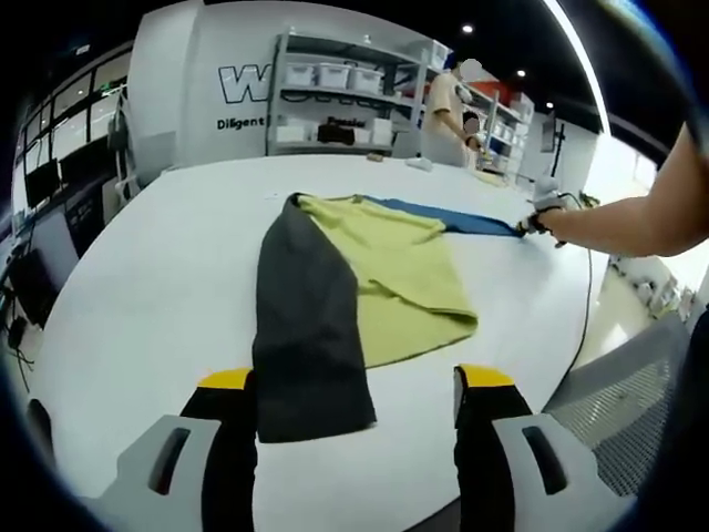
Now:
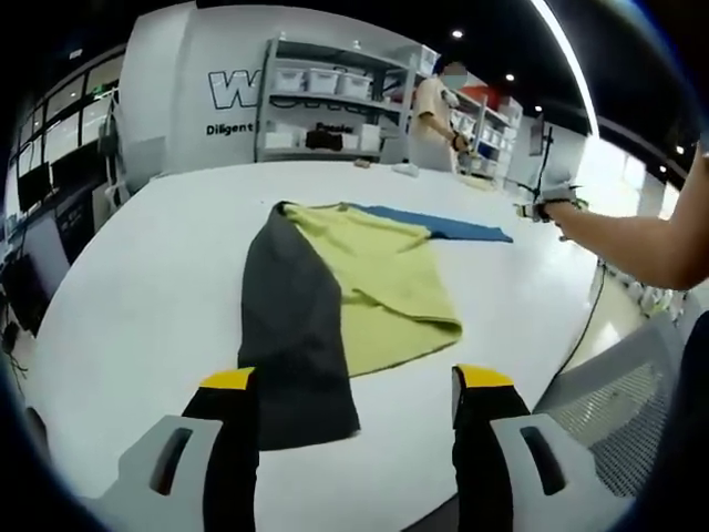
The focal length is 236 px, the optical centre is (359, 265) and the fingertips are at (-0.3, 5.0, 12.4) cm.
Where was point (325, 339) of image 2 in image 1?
[340, 330]
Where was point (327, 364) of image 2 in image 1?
[342, 354]
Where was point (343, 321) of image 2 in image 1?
[360, 312]
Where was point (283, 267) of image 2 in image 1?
[298, 258]
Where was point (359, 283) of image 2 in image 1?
[375, 274]
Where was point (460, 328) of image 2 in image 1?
[475, 321]
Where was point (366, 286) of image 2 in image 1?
[382, 277]
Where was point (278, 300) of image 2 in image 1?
[293, 291]
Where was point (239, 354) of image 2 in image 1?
[254, 344]
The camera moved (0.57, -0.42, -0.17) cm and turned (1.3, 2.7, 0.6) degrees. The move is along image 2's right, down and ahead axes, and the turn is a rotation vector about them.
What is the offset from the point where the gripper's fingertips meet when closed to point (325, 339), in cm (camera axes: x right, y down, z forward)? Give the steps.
In image 1: (340, 330)
Lens distortion: small
Without the rotation = (340, 330) rotated by (-1.3, -2.7, -0.6) degrees = (329, 336)
Disparity in x = 329 - 325 = 4 px, too small to triangulate
Estimated depth ≈ 20.5 cm
Right of the camera ≈ -3.2 cm
Down from the camera ≈ 6.7 cm
From the fingertips = (right, down, depth) - fingertips = (-3.2, 6.7, 20.5) - (-0.3, 5.0, 12.4) = (-2.9, 1.7, 8.1) cm
Would the fingertips close on that exact spot? no
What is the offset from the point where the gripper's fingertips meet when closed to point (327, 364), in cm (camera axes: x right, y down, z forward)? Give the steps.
In image 1: (342, 354)
Lens distortion: small
Without the rotation = (342, 354) rotated by (-1.3, -2.7, -0.6) degrees = (332, 361)
Disparity in x = 332 - 327 = 5 px, too small to triangulate
Estimated depth ≈ 18.6 cm
Right of the camera ≈ -2.8 cm
Down from the camera ≈ 8.3 cm
From the fingertips = (right, down, depth) - fingertips = (-2.8, 8.3, 18.6) - (-0.3, 5.0, 12.4) = (-2.5, 3.3, 6.2) cm
Would the fingertips close on that exact spot? no
